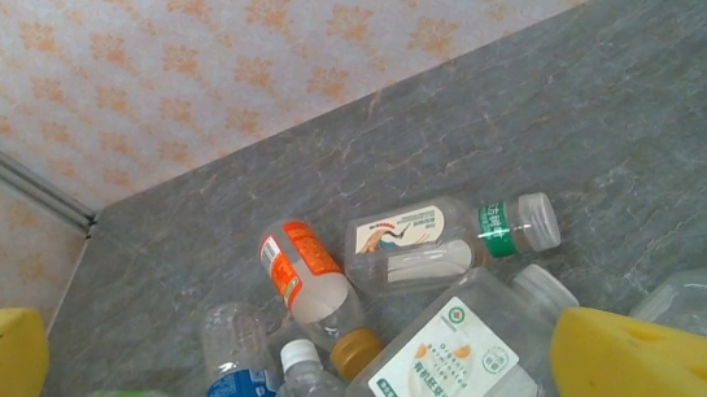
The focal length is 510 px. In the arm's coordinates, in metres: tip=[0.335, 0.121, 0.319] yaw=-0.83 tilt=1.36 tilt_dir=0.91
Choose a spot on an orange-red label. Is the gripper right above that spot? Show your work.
Orange-red label: pixel (308, 243)
Going straight down, the gripper lands: below the image
Error right in the image: about -0.166 m
Error up in the image: about 0.241 m
Image right, in the arm's axes = (cos(yaw), sin(yaw)) = (cos(-0.83), sin(-0.83)) = (0.675, -0.738)
Image up, in the arm's axes = (-sin(yaw), cos(yaw)) = (0.738, 0.675)
Move = error right * image right + error up * image up = -0.166 * (0.675, -0.738) + 0.241 * (0.738, 0.675) = (0.066, 0.285) m
Target = tip + move = (0.335, 0.121) + (0.066, 0.285) = (0.401, 0.406) m
Length of the move = sqrt(0.066^2 + 0.285^2) = 0.293 m
Lined up (within 0.02 m)? 0.293 >= 0.02, so no
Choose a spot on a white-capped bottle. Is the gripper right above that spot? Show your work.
White-capped bottle: pixel (423, 245)
Going straight down, the gripper lands: below the image
Error right in the image: about -0.058 m
Error up in the image: about 0.190 m
Image right, in the arm's axes = (cos(yaw), sin(yaw)) = (cos(-0.83), sin(-0.83)) = (0.675, -0.738)
Image up, in the arm's axes = (-sin(yaw), cos(yaw)) = (0.738, 0.675)
Move = error right * image right + error up * image up = -0.058 * (0.675, -0.738) + 0.190 * (0.738, 0.675) = (0.101, 0.171) m
Target = tip + move = (0.335, 0.121) + (0.101, 0.171) = (0.436, 0.292) m
Length of the move = sqrt(0.101^2 + 0.171^2) = 0.199 m
Lined up (within 0.02 m)? 0.199 >= 0.02, so no
